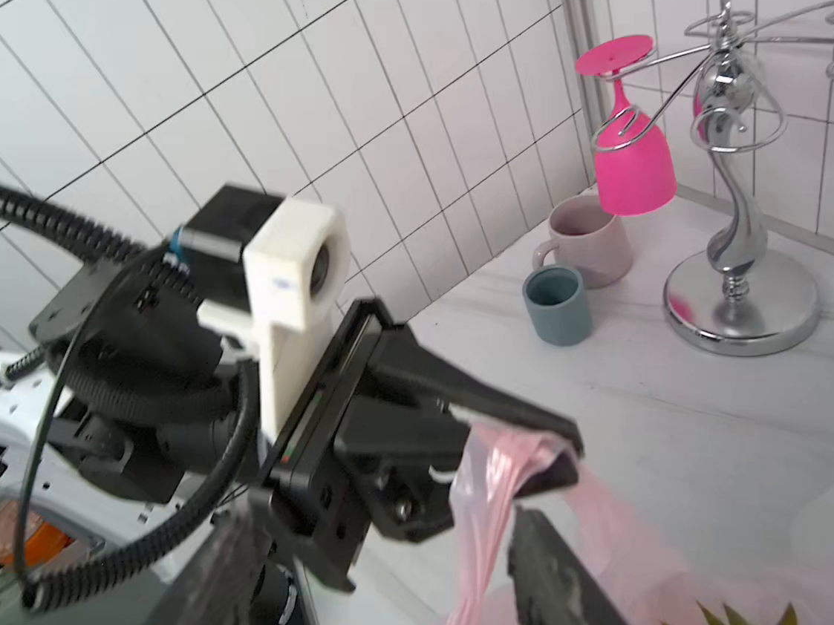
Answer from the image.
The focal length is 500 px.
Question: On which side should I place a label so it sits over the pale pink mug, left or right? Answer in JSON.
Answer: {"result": "right"}

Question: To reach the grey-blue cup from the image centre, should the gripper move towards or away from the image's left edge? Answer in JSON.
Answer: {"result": "away from"}

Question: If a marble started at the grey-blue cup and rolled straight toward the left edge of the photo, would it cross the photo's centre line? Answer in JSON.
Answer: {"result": "yes"}

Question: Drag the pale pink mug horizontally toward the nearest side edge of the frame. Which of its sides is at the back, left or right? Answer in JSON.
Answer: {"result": "left"}

